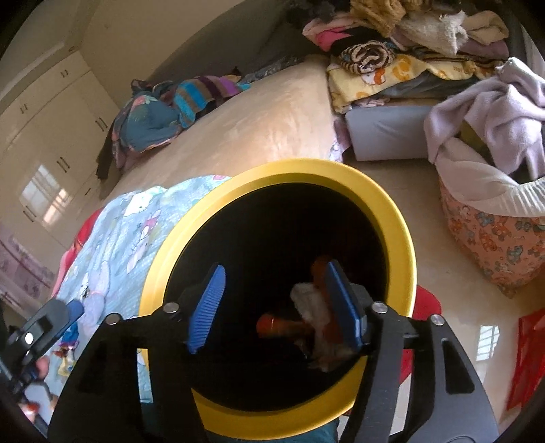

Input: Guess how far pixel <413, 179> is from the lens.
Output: 0.658 m.
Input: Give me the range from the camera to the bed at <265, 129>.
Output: 0.459 m.
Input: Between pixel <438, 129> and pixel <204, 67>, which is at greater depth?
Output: Pixel <204, 67>.
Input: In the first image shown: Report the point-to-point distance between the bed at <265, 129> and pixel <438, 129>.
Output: 0.441 m.
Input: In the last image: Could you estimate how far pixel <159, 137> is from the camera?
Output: 0.911 m.
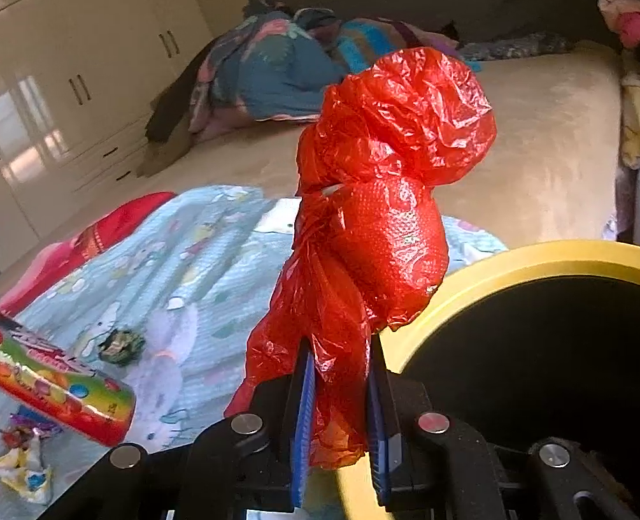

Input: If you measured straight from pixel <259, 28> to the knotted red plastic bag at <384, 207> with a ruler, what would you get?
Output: 1.242 m.
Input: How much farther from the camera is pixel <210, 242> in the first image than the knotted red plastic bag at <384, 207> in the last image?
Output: 0.152 m.
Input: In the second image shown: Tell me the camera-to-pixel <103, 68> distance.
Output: 2.333 m.
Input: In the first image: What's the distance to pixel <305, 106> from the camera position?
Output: 0.565 m.
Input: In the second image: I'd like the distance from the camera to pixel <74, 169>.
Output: 2.379 m.
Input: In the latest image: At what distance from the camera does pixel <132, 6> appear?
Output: 2.326 m.
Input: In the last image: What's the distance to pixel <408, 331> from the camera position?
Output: 0.257 m.
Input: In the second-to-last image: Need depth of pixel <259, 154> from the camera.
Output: 0.417 m.
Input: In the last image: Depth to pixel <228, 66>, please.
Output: 1.237 m.
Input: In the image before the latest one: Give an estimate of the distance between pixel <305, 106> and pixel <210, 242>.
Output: 0.510 m.
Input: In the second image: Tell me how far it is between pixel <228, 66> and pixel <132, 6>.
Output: 2.041 m.
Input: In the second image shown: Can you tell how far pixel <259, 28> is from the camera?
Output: 1.091 m.
